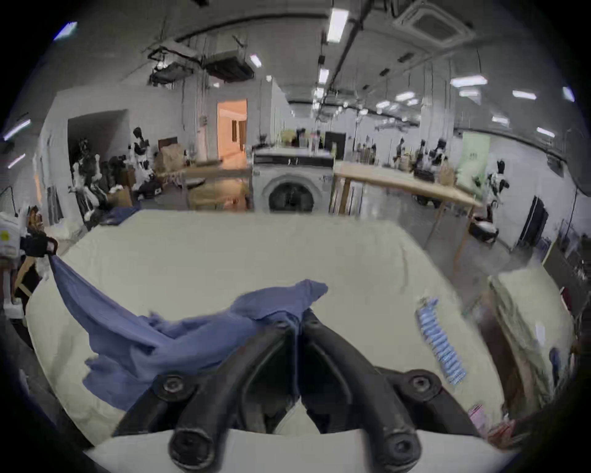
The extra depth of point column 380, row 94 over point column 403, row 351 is 484 cm.
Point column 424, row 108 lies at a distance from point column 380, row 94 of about 227 cm.
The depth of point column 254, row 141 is 536 cm.
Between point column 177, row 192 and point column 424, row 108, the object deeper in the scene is point column 424, row 108.
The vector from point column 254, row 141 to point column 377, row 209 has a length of 472 cm.
